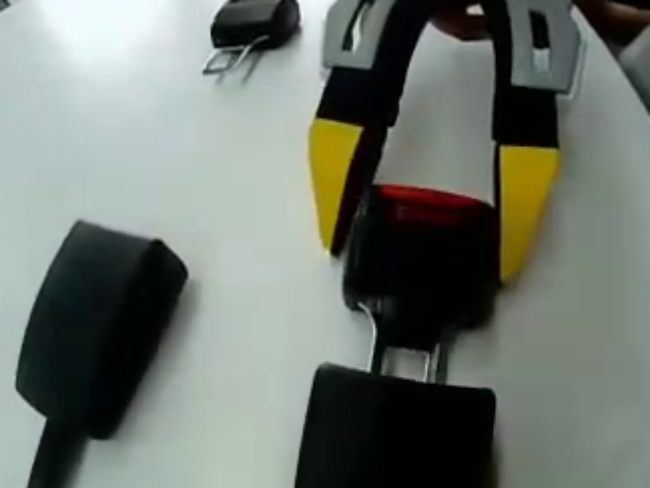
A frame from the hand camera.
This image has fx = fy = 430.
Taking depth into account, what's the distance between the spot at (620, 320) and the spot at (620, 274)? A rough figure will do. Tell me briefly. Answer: I'd say 0.02 m.
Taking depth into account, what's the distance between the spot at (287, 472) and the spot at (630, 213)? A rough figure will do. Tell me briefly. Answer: I'd say 0.19 m.
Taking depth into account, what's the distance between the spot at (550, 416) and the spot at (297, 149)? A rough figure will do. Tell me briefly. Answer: I'd say 0.16 m.
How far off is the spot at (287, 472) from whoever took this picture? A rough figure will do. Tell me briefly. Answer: It's about 0.12 m away.
